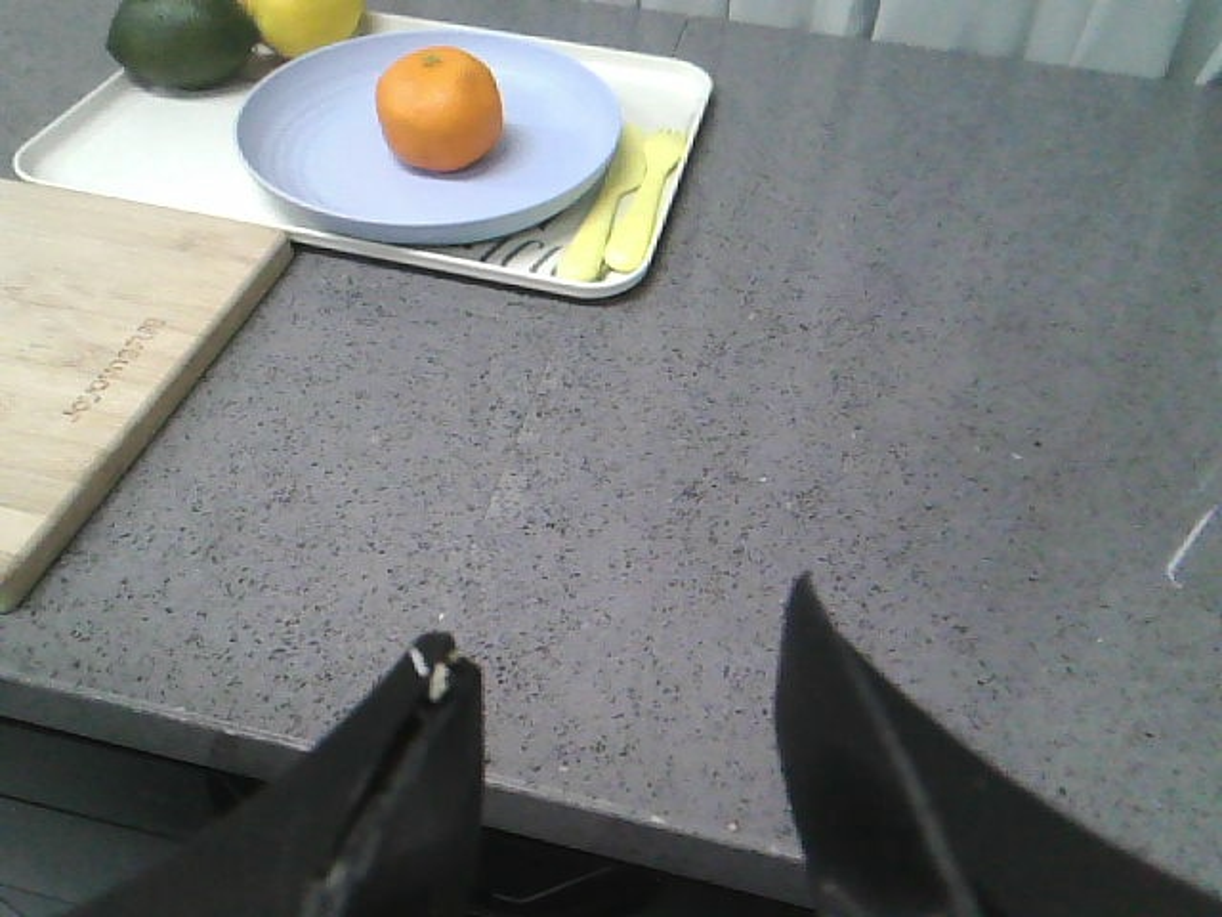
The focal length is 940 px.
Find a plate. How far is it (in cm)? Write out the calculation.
Location: (312, 144)
Endpoints: (237, 137), (617, 137)
Size in the image = 617 - 237 = 380 px
Real size ≈ 22.0 cm
Depth = focal length * real size / size in the image = 940 * 22.0 / 380 = 54.4 cm
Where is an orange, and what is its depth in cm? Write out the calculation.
Location: (440, 96)
Endpoints: (422, 51), (458, 169)
Size in the image = sqrt((458 - 422)^2 + (169 - 51)^2) = 123 px
Real size ≈ 6.8 cm
Depth = focal length * real size / size in the image = 940 * 6.8 / 123 = 52.0 cm
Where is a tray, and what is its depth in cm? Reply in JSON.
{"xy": [128, 142], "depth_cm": 58.4}
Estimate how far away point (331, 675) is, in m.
0.346
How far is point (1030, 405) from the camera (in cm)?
45.8
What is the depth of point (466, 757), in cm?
9.7
